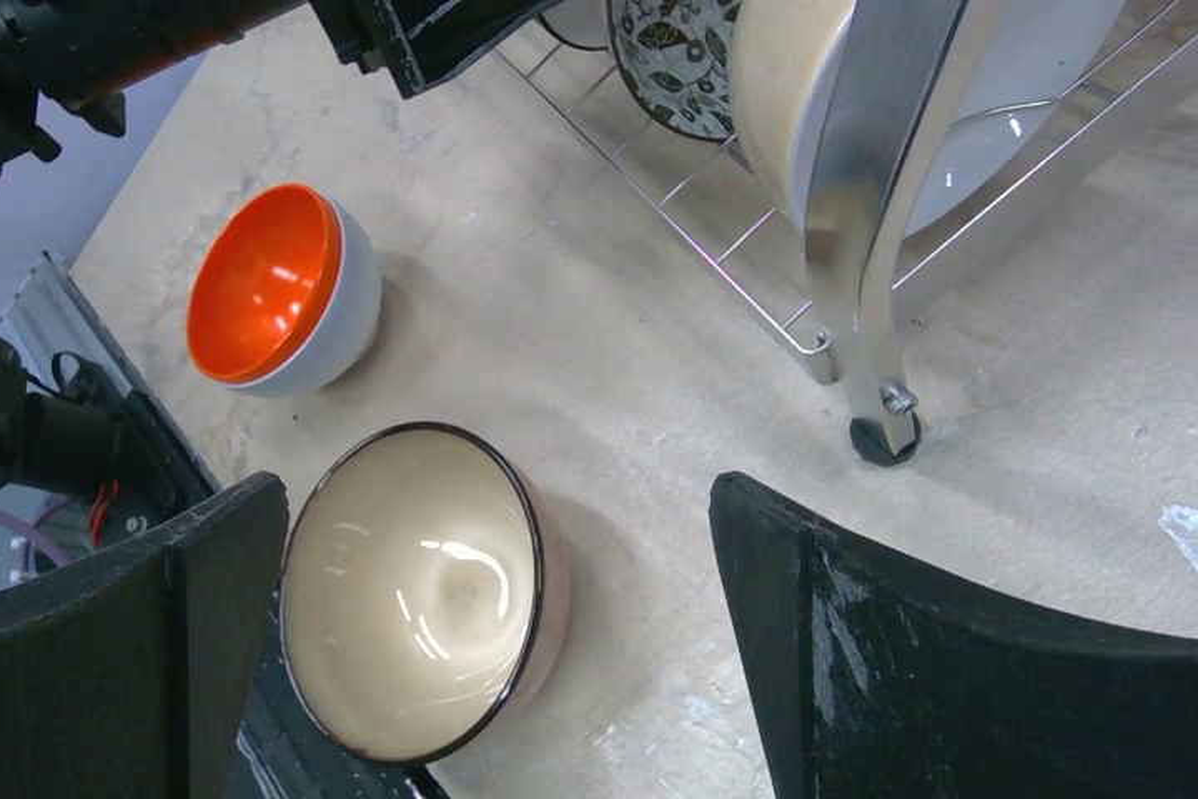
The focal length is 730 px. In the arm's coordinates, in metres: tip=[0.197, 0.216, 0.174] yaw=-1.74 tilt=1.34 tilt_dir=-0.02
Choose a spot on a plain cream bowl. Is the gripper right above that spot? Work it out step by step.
Plain cream bowl: pixel (426, 570)
Going straight down, the gripper lands at: (729, 590)
Offset right in the picture ≈ -0.141 m
Offset up in the picture ≈ 0.022 m
Picture right, in the arm's axes = (cos(yaw), sin(yaw)) = (cos(-1.74), sin(-1.74)) = (-0.168, -0.986)
Picture up, in the arm's axes = (-sin(yaw), cos(yaw)) = (0.986, -0.168)
Move = offset right × picture right + offset up × picture up = -0.141 × (-0.168, -0.986) + 0.022 × (0.986, -0.168) = (0.045, 0.135) m
Target = tip + move = (0.197, 0.216) + (0.045, 0.135) = (0.242, 0.351) m
Length of the move = √(0.045² + 0.135²) = 0.142 m
Lined up (within 0.02 m)? 0.142 ≥ 0.02, so no
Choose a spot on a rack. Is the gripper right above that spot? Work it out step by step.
Rack: pixel (832, 303)
Going straight down, the gripper lands at: (729, 590)
Offset right in the picture ≈ 0.066 m
Offset up in the picture ≈ 0.044 m
Picture right, in the arm's axes = (cos(yaw), sin(yaw)) = (cos(-1.74), sin(-1.74)) = (-0.168, -0.986)
Picture up, in the arm's axes = (-sin(yaw), cos(yaw)) = (0.986, -0.168)
Move = offset right × picture right + offset up × picture up = 0.066 × (-0.168, -0.986) + 0.044 × (0.986, -0.168) = (0.032, -0.072) m
Target = tip + move = (0.197, 0.216) + (0.032, -0.072) = (0.229, 0.144) m
Length of the move = √(0.032² + (-0.072)²) = 0.079 m
Lined up (within 0.02 m)? 0.079 ≥ 0.02, so no
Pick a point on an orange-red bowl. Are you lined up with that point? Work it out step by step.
Orange-red bowl: pixel (265, 283)
Going straight down, the gripper lands at: (729, 590)
Offset right in the picture ≈ -0.224 m
Offset up in the picture ≈ 0.184 m
Picture right, in the arm's axes = (cos(yaw), sin(yaw)) = (cos(-1.74), sin(-1.74)) = (-0.168, -0.986)
Picture up, in the arm's axes = (-sin(yaw), cos(yaw)) = (0.986, -0.168)
Move = offset right × picture right + offset up × picture up = -0.224 × (-0.168, -0.986) + 0.184 × (0.986, -0.168) = (0.219, 0.190) m
Target = tip + move = (0.197, 0.216) + (0.219, 0.190) = (0.416, 0.406) m
Length of the move = √(0.219² + 0.190²) = 0.290 m
Lined up (within 0.02 m)? 0.290 ≥ 0.02, so no
